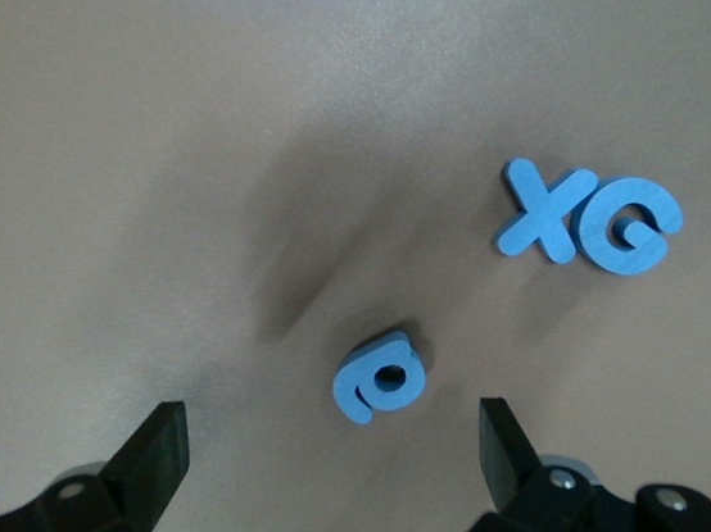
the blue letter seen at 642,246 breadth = 3.1 centimeters
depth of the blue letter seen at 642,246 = 16.0 centimeters
